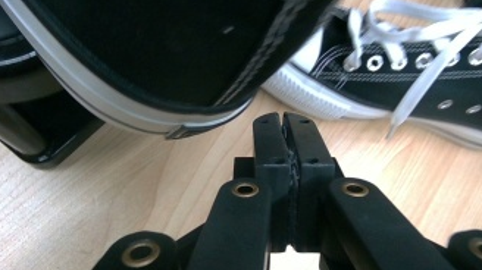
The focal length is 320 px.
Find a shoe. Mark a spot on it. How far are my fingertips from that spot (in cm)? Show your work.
Where the fingertips would meet: at (285, 166), depth ≈ 11.4 cm
Shoe: at (432, 75), depth ≈ 20.5 cm
Ahead = object depth − fingertip depth = 20.5 − 11.4 = 9.1 cm
Right of the fingertips ≈ 10.3 cm
Down from the fingertips ≈ -5.3 cm
Straight-line distance = √(ahead² + right² + down²) = √(9.1² + 10.3² + (-5.3)²) = 14.7 cm
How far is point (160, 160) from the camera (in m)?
0.21
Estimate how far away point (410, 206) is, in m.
0.25
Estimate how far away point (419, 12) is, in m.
0.21
